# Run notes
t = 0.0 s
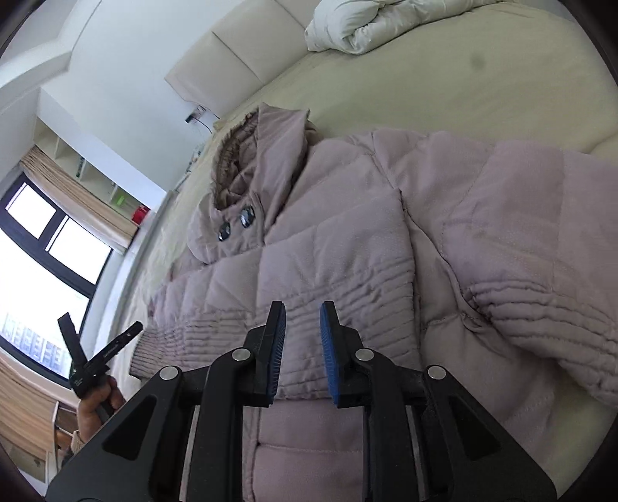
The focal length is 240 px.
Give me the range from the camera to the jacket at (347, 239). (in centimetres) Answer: approx. 17.6 cm
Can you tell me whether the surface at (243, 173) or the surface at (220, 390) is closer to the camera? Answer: the surface at (220, 390)
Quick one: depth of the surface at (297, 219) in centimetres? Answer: approx. 23.7 cm
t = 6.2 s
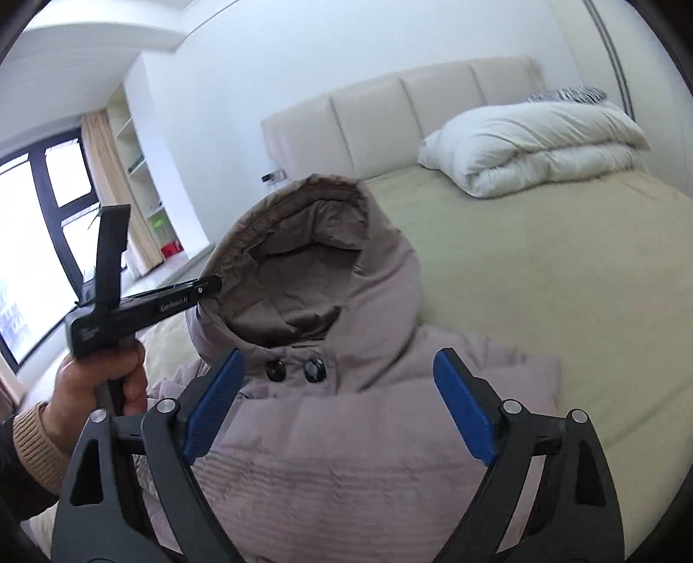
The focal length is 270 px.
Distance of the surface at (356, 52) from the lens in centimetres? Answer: approx. 132.2 cm
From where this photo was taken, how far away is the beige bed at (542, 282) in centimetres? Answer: approx. 35.8 cm
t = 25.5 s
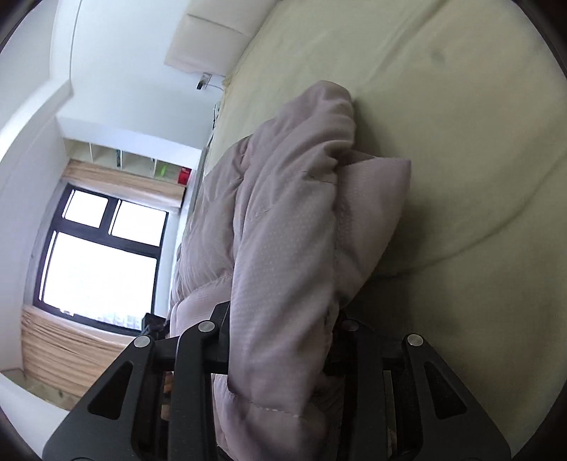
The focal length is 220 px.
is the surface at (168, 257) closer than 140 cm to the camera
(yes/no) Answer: no
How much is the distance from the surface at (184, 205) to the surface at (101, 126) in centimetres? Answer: approx. 125.2 cm
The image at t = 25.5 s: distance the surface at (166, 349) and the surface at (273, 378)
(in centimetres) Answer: approx. 4.2 cm
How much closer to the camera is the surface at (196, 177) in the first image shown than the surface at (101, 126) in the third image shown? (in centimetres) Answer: 53.0 cm
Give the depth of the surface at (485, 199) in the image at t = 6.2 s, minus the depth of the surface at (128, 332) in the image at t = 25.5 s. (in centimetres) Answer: -104.3 cm
